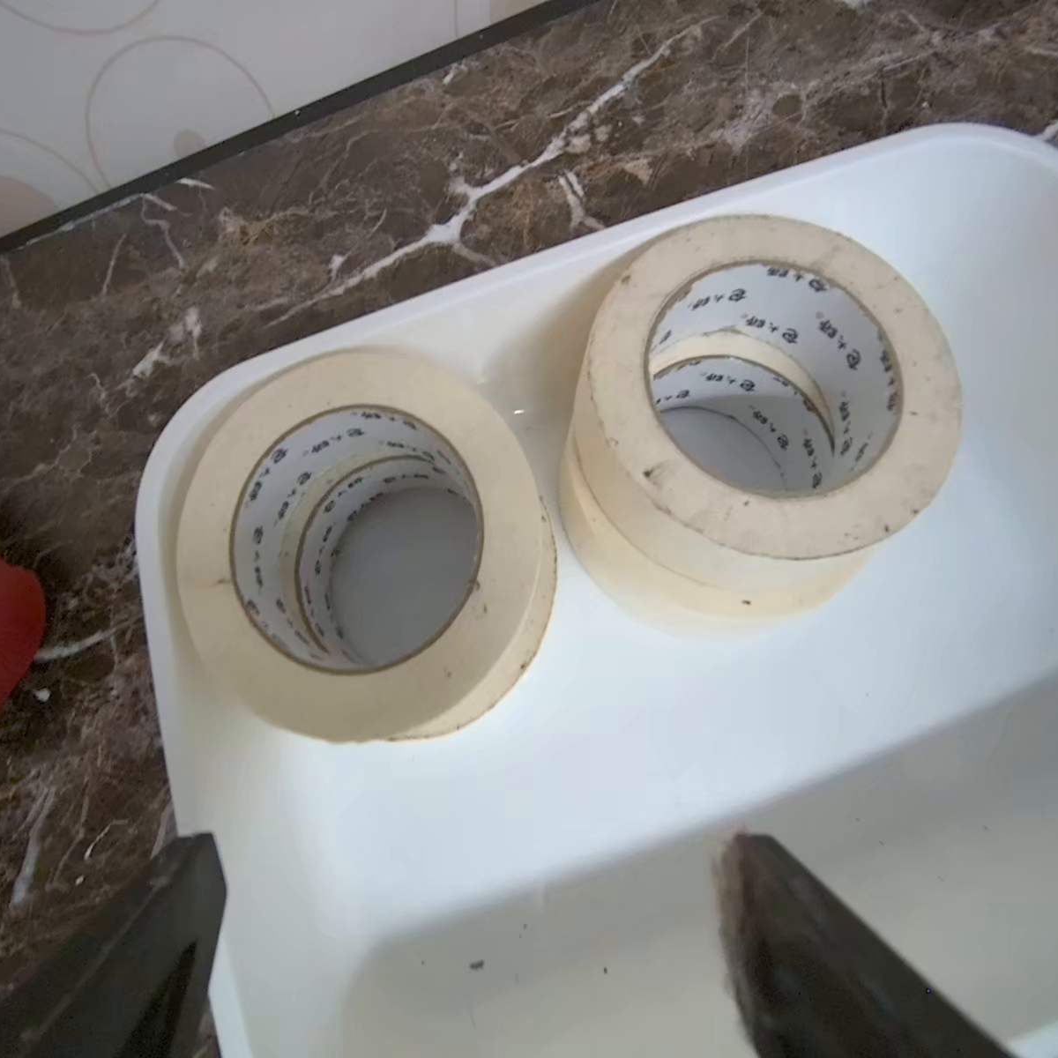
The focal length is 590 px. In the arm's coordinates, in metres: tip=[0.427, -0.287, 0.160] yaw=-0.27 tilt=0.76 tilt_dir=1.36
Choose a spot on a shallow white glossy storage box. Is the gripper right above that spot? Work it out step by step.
Shallow white glossy storage box: at (822, 733)
Spot straight below the gripper: (492, 775)
Gap right in the image ≈ 0.130 m
Gap up in the image ≈ 0.014 m
Image right, in the arm's axes = (cos(yaw), sin(yaw)) = (cos(-0.27), sin(-0.27)) = (0.964, -0.267)
Image up, in the arm's axes = (-sin(yaw), cos(yaw)) = (0.267, 0.964)
Move = gap right × image right + gap up × image up = 0.130 × (0.964, -0.267) + 0.014 × (0.267, 0.964) = (0.129, -0.021) m
Goal = tip + move = (0.427, -0.287) + (0.129, -0.021) = (0.556, -0.308) m
Distance to move = √(0.129² + (-0.021)²) = 0.131 m
Lined up (within 0.02 m)? 0.131 ≥ 0.02, so no
